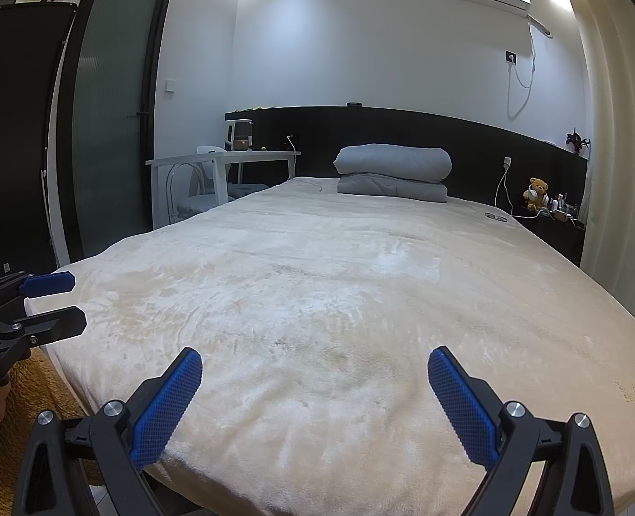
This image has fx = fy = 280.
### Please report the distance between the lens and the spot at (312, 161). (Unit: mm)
Somewhere near 2044 mm.

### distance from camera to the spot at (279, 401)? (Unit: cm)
Around 26 cm.

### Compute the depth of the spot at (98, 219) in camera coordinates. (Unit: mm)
It's roughly 1195 mm from the lens.

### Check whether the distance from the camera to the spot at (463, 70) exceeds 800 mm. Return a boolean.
true

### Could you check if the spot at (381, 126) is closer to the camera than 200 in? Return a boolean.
true

